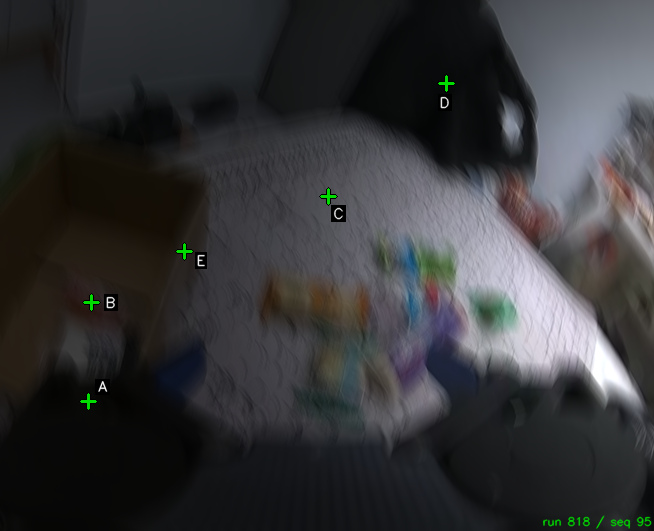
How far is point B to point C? around 31.8 cm
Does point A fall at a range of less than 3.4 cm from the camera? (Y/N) N
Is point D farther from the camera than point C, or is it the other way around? point D
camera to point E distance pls around 20.8 cm
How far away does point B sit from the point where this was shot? around 21.6 cm
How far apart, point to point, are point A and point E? around 15.6 cm
